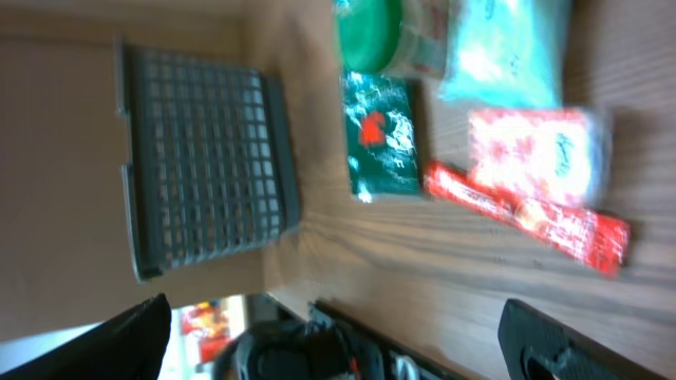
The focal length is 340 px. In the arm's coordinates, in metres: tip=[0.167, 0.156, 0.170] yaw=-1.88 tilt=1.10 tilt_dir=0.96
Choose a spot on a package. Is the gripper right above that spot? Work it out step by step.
Package: pixel (541, 152)
Going straight down, the gripper lands at: (633, 233)
Gap right in the picture: about -0.041 m
Gap up in the picture: about 0.040 m
Picture right, in the arm's axes = (cos(yaw), sin(yaw)) = (cos(-1.88), sin(-1.88)) = (-0.304, -0.953)
Picture up, in the arm's axes = (-sin(yaw), cos(yaw)) = (0.953, -0.304)
Move = gap right * picture right + gap up * picture up = -0.041 * (-0.304, -0.953) + 0.040 * (0.953, -0.304) = (0.051, 0.027) m
Target = tip + move = (0.167, 0.156) + (0.051, 0.027) = (0.218, 0.183) m
Distance to move = sqrt(0.051^2 + 0.027^2) = 0.058 m
Lined up (within 0.02 m)? 0.058 >= 0.02, so no
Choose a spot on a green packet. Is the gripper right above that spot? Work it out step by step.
Green packet: pixel (376, 95)
Going straight down, the gripper lands at: (633, 233)
Gap right in the picture: about -0.227 m
Gap up in the picture: about 0.089 m
Picture right, in the arm's axes = (cos(yaw), sin(yaw)) = (cos(-1.88), sin(-1.88)) = (-0.304, -0.953)
Picture up, in the arm's axes = (-sin(yaw), cos(yaw)) = (0.953, -0.304)
Move = gap right * picture right + gap up * picture up = -0.227 * (-0.304, -0.953) + 0.089 * (0.953, -0.304) = (0.154, 0.189) m
Target = tip + move = (0.167, 0.156) + (0.154, 0.189) = (0.321, 0.345) m
Distance to move = sqrt(0.154^2 + 0.189^2) = 0.244 m
Lined up (within 0.02 m)? 0.244 >= 0.02, so no
